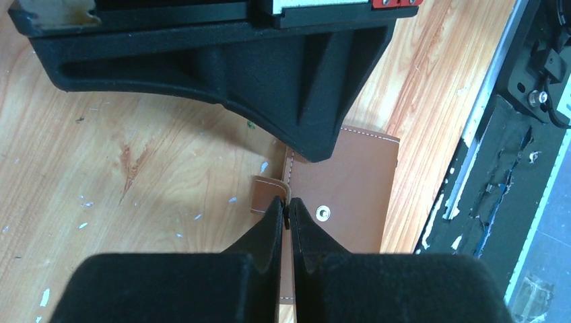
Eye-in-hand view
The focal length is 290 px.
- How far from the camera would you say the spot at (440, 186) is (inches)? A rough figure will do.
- About 9 in from the camera.
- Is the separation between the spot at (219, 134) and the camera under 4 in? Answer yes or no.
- No.
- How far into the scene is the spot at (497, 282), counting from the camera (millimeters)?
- Depth: 259 mm.
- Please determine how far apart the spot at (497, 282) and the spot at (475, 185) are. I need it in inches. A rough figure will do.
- Looks like 4 in.
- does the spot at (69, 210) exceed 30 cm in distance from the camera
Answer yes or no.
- No.
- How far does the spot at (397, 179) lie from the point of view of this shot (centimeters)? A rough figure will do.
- Close to 21 cm.
